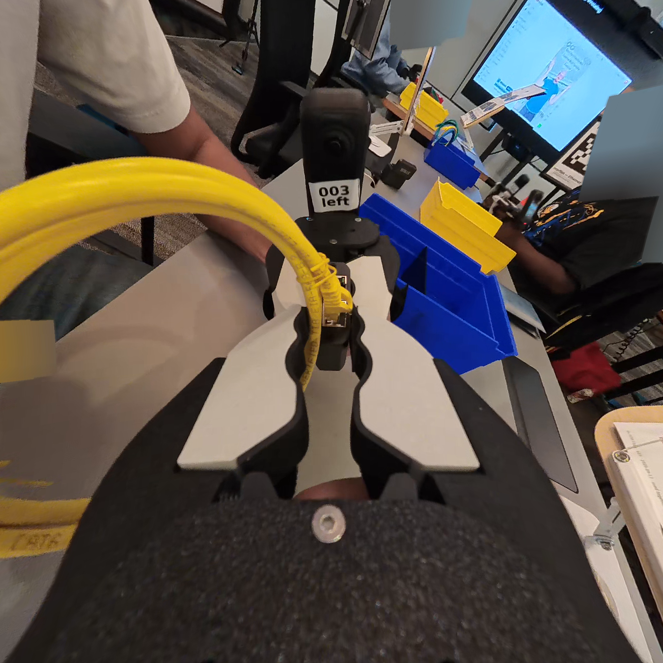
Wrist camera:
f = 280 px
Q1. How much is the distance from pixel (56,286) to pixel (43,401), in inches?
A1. It comes to 7.3 in.

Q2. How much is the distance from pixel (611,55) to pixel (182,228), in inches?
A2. It comes to 154.7 in.

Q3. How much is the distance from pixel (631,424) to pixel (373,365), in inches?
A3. It comes to 16.4 in.

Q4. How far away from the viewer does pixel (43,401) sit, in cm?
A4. Around 21.0 cm.

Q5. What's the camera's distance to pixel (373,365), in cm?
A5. I'd say 9.0 cm.

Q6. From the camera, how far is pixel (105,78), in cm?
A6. It's 27.6 cm away.

